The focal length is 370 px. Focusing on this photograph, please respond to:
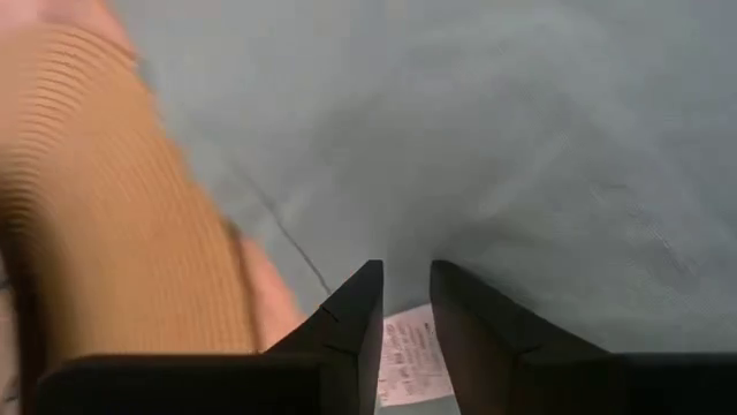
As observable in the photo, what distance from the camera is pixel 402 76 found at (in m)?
0.120

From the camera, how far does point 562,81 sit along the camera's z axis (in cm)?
10.0

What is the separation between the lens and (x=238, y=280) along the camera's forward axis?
0.486 ft

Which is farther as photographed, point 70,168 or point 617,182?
point 70,168

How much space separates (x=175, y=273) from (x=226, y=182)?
4.9cm

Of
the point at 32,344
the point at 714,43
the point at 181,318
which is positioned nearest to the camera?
the point at 714,43

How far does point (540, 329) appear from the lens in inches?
2.54

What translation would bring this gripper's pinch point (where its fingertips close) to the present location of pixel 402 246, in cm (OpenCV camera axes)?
(0.0, -0.7, 1.0)

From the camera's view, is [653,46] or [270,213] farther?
[270,213]

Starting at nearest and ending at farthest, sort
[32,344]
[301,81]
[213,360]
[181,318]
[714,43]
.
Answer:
[213,360] < [714,43] < [301,81] < [181,318] < [32,344]

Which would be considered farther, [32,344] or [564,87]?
[32,344]

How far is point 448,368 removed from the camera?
0.294 feet

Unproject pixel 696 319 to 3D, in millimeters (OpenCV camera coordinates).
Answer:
(77, 26, 88)

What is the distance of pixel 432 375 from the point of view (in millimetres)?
113

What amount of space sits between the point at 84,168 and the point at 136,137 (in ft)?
0.149

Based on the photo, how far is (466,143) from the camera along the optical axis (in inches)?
4.38

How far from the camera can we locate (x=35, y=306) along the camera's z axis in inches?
7.57

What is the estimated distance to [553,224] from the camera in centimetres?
10.1

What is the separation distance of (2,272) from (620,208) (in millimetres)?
268

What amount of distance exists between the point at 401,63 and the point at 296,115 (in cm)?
4.3

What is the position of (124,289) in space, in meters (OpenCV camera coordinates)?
(-0.119, 0.039, 0.180)

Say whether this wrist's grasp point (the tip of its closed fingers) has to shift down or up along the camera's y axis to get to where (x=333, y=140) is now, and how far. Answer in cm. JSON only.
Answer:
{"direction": "up", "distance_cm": 4.3}

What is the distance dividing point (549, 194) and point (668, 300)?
1.46 inches

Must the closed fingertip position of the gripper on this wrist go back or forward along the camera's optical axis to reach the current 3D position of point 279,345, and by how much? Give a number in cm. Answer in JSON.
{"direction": "back", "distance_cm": 4.8}

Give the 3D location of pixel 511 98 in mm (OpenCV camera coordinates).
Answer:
(40, -31, 106)

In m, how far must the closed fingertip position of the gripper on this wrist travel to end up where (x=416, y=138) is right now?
0.042

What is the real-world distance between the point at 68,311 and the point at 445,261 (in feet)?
0.703
